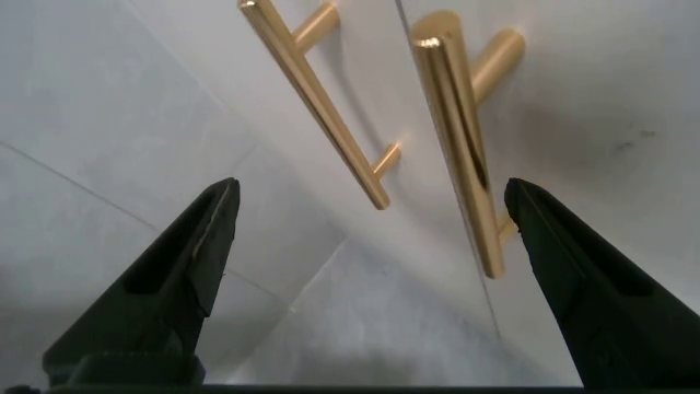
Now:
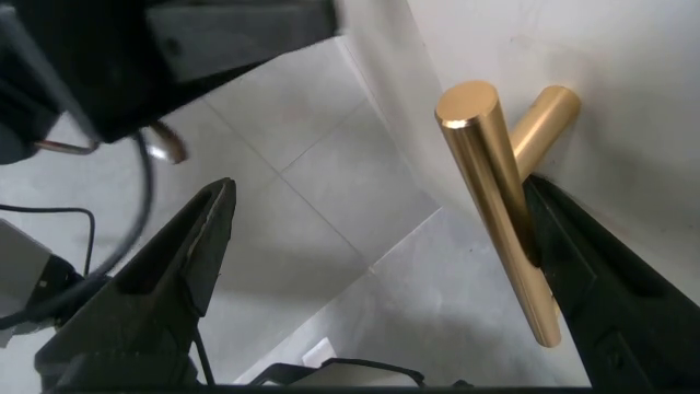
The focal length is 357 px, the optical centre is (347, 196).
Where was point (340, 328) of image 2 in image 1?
[267, 374]
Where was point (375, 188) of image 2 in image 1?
[279, 232]
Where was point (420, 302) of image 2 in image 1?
[343, 333]
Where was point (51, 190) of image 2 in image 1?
out of view
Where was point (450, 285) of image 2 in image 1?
[367, 310]
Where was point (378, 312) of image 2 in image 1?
[305, 352]
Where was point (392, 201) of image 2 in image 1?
[298, 241]
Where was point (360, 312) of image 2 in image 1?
[287, 356]
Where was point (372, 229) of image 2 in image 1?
[284, 271]
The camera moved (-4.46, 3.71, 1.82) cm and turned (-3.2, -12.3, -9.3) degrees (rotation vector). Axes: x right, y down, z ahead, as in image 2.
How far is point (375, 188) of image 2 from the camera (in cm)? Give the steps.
In image 1: (279, 232)
Lens distortion: small
Without the rotation = (279, 232) rotated by (3.2, 12.3, 9.3) degrees = (353, 206)
Disparity in x = 353 - 375 = -22 px
Pixels from centre = 353 - 347 = 6 px
Depth = (focal length * move right - pixels from centre * move ahead) / disparity = (357 * (-4.46) - 6 * 1.82) / (-22) = (-1592.22 - 10.92) / (-22) = -1603.14 / (-22) = 72.9 cm
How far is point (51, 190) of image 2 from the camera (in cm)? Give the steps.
In image 1: out of view, so can't triangulate
Estimated depth: about 50.7 cm
